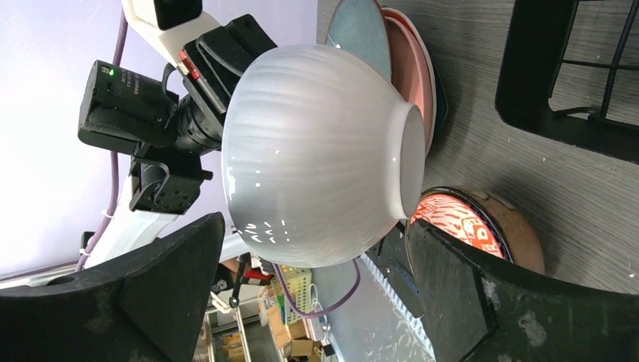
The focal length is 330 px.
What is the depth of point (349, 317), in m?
0.700
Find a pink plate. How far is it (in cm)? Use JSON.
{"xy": [411, 77], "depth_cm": 31.4}
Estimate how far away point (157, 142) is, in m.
0.286
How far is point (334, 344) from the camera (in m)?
0.824
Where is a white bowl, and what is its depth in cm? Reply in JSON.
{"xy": [325, 145], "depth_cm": 12.3}
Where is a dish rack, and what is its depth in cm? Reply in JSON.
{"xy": [582, 126], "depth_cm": 19.3}
